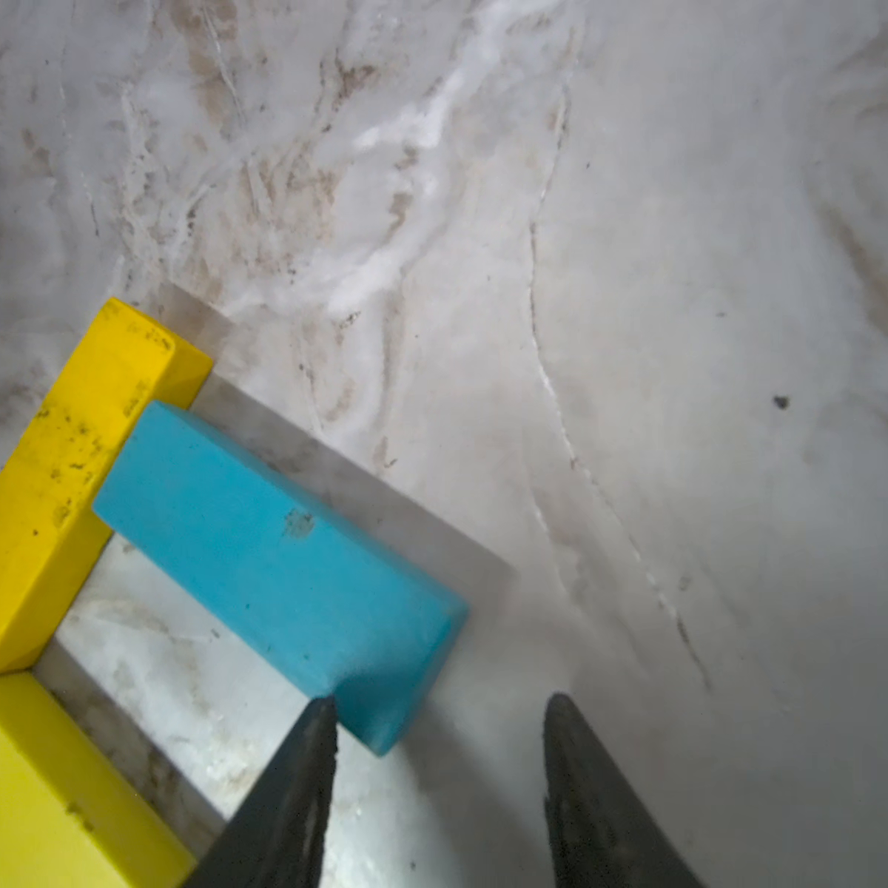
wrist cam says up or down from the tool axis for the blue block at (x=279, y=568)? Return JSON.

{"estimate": "up"}

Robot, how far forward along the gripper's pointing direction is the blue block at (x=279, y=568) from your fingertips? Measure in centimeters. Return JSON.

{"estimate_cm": 1.9}

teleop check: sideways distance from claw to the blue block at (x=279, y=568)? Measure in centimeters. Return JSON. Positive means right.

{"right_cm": -3.5}

